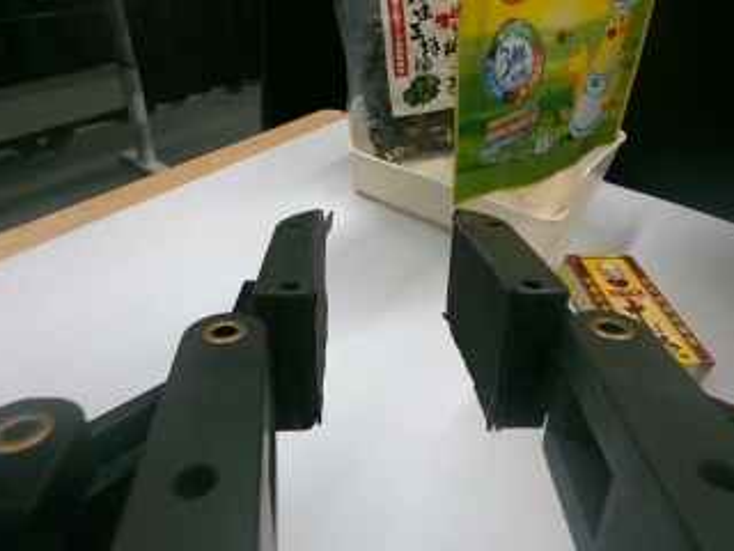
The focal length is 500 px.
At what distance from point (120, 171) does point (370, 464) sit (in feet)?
6.469

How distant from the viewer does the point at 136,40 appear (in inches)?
85.33

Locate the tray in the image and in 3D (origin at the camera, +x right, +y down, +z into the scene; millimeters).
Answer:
(409, 189), at (40, -82, 476)

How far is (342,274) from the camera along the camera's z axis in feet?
1.374

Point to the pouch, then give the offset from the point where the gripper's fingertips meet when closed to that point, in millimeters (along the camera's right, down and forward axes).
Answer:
(549,92), offset (114, -113, 213)

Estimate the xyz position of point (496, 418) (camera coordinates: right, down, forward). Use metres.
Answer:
(0.023, 0.026, 0.089)

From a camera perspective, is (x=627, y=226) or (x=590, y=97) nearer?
(x=590, y=97)

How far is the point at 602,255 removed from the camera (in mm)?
424

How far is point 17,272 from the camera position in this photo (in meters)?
0.388

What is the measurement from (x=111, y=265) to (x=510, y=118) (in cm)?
32.7

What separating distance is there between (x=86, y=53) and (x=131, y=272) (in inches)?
74.56

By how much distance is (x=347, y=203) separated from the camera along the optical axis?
51.2 centimetres

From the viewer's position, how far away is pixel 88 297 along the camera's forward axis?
371 millimetres

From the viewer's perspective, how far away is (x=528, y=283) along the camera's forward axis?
82mm

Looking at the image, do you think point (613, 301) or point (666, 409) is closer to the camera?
point (666, 409)

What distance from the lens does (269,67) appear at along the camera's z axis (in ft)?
5.121

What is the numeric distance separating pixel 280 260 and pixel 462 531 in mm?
222

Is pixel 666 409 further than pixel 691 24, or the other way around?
pixel 691 24

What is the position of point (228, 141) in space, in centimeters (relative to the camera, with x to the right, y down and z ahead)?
(-62.4, -60.2, 222.2)
